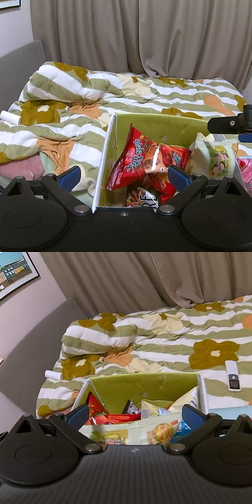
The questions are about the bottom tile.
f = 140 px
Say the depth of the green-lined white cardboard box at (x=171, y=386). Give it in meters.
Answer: 0.271 m
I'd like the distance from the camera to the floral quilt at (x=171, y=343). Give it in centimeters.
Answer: 76.7 cm
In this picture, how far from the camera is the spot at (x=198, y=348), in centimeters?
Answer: 66.0 cm
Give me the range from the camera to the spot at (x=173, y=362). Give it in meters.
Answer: 0.681 m
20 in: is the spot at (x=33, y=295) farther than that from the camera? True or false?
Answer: true
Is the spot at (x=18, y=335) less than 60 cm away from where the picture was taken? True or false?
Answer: false
